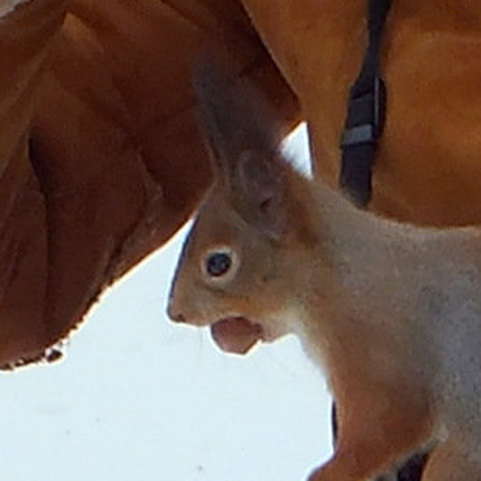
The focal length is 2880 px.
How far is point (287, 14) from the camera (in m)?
1.022
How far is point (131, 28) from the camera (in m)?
1.109
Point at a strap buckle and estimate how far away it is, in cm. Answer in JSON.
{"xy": [365, 114], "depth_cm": 97.2}
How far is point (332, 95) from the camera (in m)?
1.013
